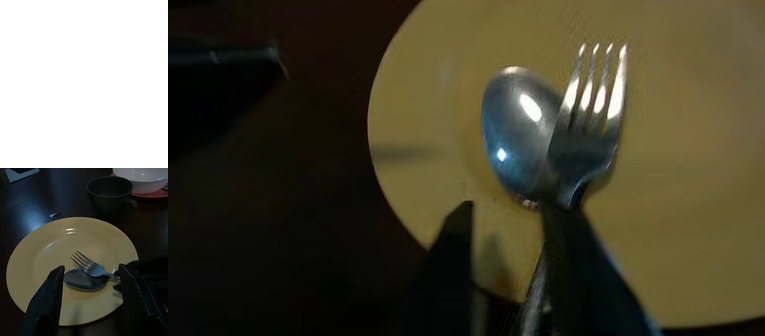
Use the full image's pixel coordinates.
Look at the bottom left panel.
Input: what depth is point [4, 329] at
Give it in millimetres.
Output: 178 millimetres
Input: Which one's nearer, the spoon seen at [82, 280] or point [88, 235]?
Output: The spoon seen at [82, 280]
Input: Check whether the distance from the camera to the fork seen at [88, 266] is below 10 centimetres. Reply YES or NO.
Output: NO
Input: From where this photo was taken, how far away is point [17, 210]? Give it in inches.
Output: 15 inches
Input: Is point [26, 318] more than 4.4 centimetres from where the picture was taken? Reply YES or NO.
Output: YES
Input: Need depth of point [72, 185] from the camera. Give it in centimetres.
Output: 45 centimetres
